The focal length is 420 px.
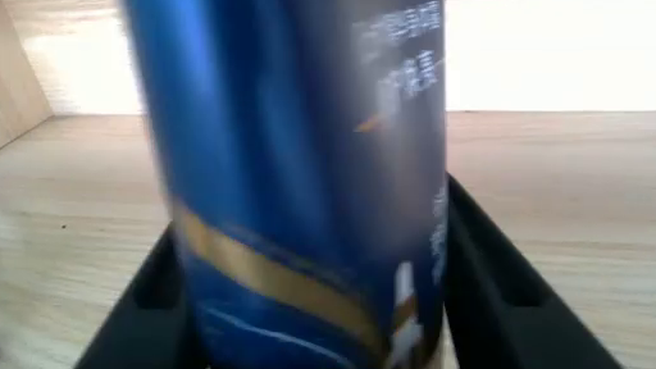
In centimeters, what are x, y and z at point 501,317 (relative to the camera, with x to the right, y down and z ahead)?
(3.0, 2.3, 7.5)

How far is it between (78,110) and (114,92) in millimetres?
52

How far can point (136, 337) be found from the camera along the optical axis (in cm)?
6.7

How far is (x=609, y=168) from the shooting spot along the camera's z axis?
272 millimetres

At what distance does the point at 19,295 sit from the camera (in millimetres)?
208

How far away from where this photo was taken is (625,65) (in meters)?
0.32

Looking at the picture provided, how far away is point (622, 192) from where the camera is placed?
0.833 feet

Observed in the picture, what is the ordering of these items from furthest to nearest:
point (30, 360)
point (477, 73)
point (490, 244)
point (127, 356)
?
point (477, 73) > point (30, 360) > point (490, 244) > point (127, 356)

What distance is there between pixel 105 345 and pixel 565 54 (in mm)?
346

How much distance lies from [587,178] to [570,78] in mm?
97

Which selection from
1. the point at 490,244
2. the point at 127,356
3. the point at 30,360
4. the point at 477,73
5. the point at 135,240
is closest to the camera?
the point at 127,356

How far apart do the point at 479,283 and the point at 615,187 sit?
0.22m

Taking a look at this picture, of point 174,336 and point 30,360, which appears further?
point 30,360

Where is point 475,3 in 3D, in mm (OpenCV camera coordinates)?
(103, -127, 307)

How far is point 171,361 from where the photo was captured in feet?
0.21

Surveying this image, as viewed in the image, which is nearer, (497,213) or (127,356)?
(127,356)

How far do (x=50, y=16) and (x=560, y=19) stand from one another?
42.0 centimetres

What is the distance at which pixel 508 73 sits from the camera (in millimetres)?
329

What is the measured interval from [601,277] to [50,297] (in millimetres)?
274

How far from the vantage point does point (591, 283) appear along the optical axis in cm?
20.4

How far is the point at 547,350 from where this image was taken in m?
0.07

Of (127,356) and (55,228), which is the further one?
(55,228)

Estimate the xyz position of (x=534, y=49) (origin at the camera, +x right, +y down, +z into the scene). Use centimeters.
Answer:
(14.9, -9.7, 31.7)
